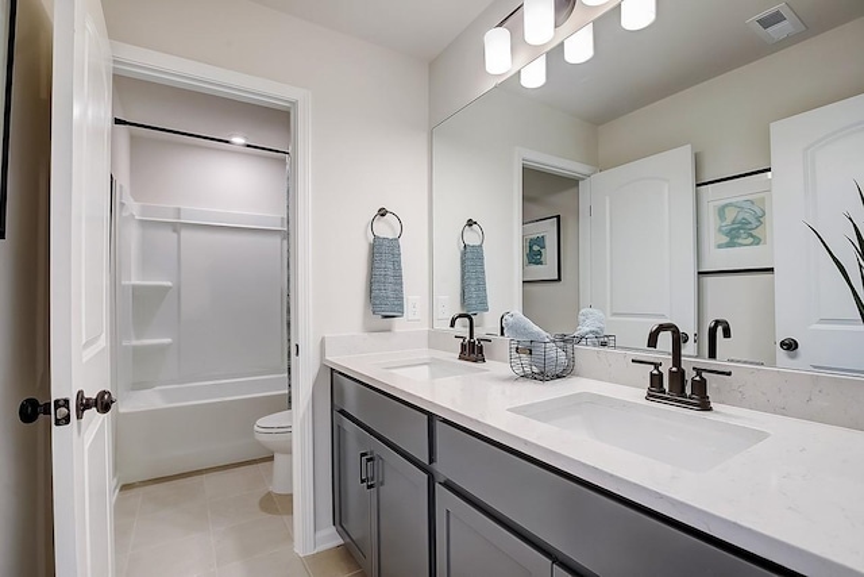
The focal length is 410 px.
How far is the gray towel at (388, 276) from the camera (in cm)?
196.8
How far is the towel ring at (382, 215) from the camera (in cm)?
201.0
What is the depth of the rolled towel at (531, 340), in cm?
134.9
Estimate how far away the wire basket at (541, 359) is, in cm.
135.5
